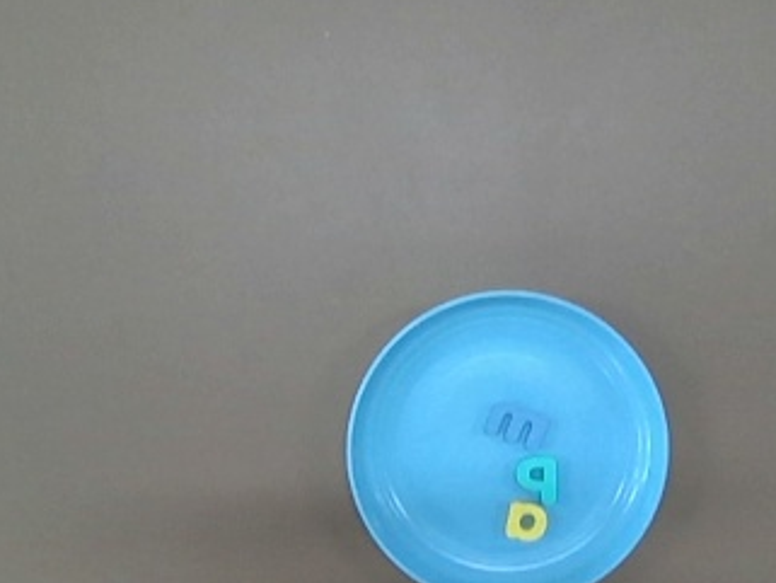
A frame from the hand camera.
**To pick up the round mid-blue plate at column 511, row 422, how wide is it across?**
About 0.197m, judging by the image.

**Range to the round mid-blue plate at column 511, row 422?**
Roughly 0.591m.

